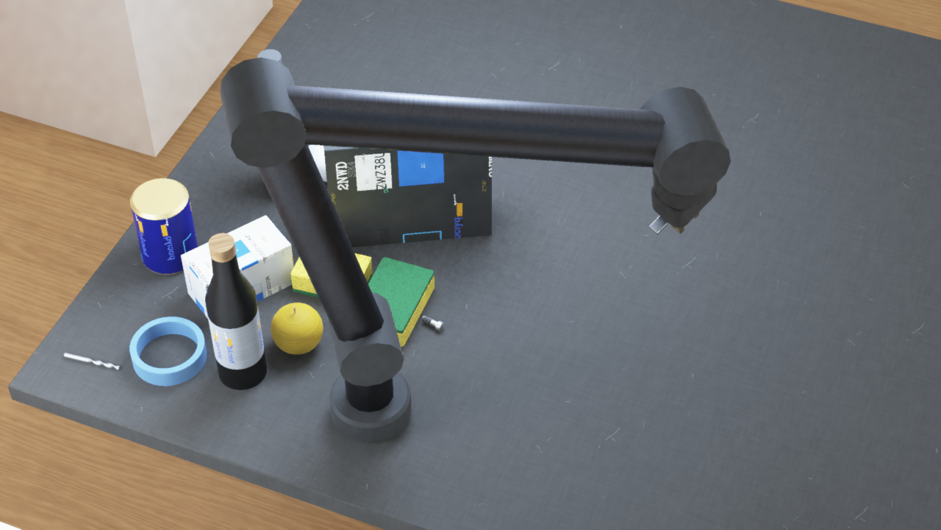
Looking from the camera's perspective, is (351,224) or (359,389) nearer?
(359,389)

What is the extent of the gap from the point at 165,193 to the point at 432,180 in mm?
340

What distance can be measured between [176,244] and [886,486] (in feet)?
3.048

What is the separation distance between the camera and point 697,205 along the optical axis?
1.812 m

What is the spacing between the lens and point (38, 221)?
3.301 meters

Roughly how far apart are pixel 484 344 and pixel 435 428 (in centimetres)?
14.5

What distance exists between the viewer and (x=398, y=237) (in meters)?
2.251

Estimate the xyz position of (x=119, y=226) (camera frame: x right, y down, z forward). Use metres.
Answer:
(-0.678, -0.075, 3.291)

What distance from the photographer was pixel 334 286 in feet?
6.078

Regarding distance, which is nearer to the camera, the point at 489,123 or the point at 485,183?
the point at 489,123

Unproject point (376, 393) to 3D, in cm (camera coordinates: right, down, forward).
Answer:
(-11.0, 15.1, 200.2)

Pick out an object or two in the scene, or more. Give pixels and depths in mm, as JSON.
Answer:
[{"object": "can", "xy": [163, 224], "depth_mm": 2154}, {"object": "box", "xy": [409, 195], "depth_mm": 2197}]

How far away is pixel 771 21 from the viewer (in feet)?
8.422

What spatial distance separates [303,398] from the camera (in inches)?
82.05

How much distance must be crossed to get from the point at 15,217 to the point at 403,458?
61.14 inches

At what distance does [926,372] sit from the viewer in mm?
2104

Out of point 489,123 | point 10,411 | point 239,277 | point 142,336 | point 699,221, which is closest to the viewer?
point 489,123

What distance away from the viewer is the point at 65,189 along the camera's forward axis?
3361 millimetres
